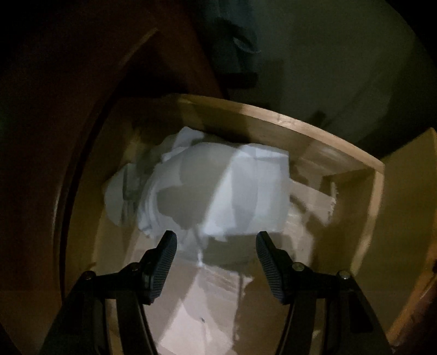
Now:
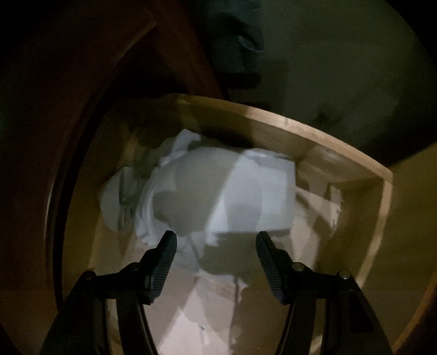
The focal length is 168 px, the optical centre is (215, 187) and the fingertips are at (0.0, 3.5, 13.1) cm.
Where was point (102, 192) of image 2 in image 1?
[105, 188]
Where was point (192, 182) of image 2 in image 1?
[193, 176]
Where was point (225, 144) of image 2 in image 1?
[224, 140]
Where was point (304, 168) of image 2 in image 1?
[299, 162]
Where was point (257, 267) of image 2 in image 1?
[256, 261]
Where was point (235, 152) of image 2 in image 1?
[232, 147]
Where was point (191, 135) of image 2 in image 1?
[193, 132]
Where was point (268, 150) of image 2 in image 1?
[264, 144]
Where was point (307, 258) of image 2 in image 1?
[303, 250]
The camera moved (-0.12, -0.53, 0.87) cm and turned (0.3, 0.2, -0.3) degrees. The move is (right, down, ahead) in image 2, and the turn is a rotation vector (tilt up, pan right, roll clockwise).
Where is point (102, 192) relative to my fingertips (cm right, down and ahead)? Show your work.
In image 1: (105, 188)
Lens distortion: too large to triangulate
Depth ≈ 17.8 cm
Right of the camera ≈ -14.4 cm
Down from the camera ≈ 0.5 cm
From the fingertips = (right, down, depth) - fingertips = (-14.4, 0.5, 17.8) - (0.0, 3.5, 13.1) = (-14.4, -3.0, 4.7) cm
Between the fingers? no
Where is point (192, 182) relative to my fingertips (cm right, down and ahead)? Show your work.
In image 1: (193, 176)
Lens distortion: small
Corrected for the turn = (193, 176) rotated by (-0.3, -0.2, 0.3) degrees = (192, 177)
Parallax in y = 177 - 182 = -5 px, too small to triangulate
Depth ≈ 13.7 cm
Right of the camera = (x - centre x) × depth / focal length = (192 - 215) × 13.7 / 168 = -1.9 cm
Down from the camera = (y - centre y) × depth / focal length = (182 - 187) × 13.7 / 168 = -0.4 cm
From the fingertips = (right, down, depth) - fingertips = (-1.9, -0.4, 13.7) - (0.0, 3.5, 13.1) = (-1.9, -3.9, 0.6) cm
Between the fingers? no
